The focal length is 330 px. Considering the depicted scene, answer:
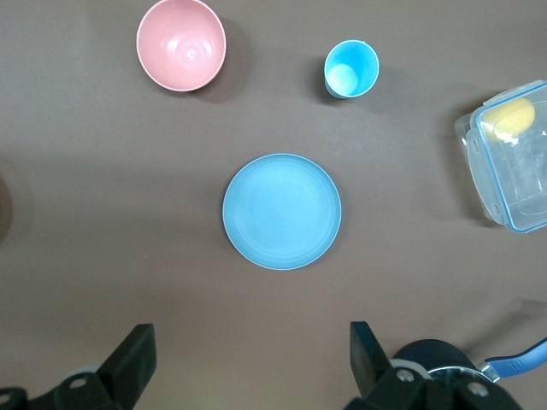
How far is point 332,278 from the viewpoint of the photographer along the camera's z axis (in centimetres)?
58.9

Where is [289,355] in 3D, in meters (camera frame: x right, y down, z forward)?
(0.026, 0.280, 0.616)

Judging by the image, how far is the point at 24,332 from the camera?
2.053ft

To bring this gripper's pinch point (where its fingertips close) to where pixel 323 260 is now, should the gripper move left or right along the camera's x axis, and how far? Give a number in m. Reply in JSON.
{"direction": "right", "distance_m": 0.095}

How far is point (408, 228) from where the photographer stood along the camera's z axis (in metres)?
0.568

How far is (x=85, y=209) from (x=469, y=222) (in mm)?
668

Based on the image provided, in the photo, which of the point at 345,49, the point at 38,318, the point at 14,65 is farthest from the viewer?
the point at 38,318

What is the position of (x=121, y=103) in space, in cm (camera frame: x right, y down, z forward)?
(-25.6, -17.1, 54.8)

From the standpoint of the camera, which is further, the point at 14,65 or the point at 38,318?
the point at 38,318

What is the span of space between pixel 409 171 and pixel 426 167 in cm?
2.8

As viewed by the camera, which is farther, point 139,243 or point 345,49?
point 139,243

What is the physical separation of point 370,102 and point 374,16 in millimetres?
130

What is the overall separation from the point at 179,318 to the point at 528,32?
751 millimetres

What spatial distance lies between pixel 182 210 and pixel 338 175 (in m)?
0.276

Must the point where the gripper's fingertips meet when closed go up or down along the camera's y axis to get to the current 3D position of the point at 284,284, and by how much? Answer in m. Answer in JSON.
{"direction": "down", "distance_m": 0.080}

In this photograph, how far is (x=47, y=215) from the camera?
58.5 cm

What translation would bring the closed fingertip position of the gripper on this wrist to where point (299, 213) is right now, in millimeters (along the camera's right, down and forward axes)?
(52, -48, 408)

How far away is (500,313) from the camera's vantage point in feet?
1.918

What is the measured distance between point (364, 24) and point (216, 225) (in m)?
0.408

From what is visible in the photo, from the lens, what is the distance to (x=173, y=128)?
554mm

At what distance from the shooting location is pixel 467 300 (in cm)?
58.4

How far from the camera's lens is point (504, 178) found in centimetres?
49.7

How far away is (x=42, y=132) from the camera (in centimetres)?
55.9

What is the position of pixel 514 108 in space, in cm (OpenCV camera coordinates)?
(33.9, -13.9, 46.6)

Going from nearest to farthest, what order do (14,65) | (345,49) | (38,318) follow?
(345,49) < (14,65) < (38,318)

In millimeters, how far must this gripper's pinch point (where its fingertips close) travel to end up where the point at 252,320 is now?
469
